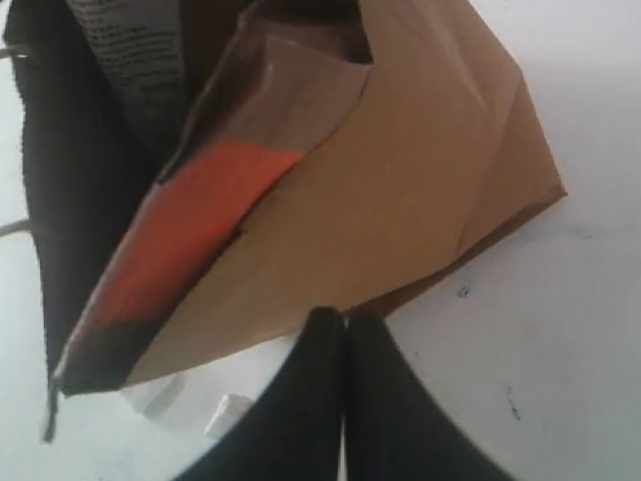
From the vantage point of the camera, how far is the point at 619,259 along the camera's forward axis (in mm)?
337

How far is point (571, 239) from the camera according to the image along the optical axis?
1.153ft

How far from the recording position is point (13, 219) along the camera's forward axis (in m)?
0.50

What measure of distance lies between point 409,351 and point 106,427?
17.4 cm

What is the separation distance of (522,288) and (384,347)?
0.26m

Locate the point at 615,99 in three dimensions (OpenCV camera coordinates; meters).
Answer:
(0.189, -0.090, 0.396)

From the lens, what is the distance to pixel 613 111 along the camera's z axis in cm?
39.2

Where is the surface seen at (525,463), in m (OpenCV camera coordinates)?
(0.093, 0.101, 0.297)

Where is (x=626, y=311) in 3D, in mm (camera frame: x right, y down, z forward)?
(154, 36, 321)

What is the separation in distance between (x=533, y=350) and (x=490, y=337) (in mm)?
22

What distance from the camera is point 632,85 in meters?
0.40

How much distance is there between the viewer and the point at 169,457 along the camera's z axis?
0.35 m

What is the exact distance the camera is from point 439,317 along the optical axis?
0.35 metres

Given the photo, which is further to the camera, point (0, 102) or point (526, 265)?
point (0, 102)

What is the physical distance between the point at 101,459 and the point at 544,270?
0.26 meters

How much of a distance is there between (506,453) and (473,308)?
0.07 m

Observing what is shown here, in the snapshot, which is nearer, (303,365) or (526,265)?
(303,365)

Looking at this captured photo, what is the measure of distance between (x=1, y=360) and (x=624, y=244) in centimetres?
38.3

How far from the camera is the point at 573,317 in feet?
1.07

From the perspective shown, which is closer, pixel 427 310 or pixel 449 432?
pixel 449 432

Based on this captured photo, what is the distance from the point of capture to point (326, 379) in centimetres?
9.2

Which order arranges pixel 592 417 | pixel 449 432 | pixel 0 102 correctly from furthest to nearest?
pixel 0 102 > pixel 592 417 > pixel 449 432

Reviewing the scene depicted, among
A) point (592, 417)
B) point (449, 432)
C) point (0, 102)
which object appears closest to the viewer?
point (449, 432)
